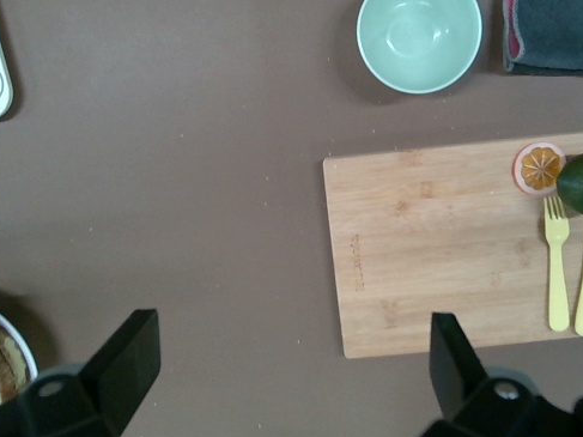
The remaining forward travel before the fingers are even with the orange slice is 33 cm.
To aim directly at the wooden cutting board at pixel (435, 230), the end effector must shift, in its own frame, down.
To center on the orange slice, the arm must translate right.
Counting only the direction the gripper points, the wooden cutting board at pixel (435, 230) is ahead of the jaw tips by 34 cm.
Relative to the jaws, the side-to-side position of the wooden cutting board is 13 cm to the right.
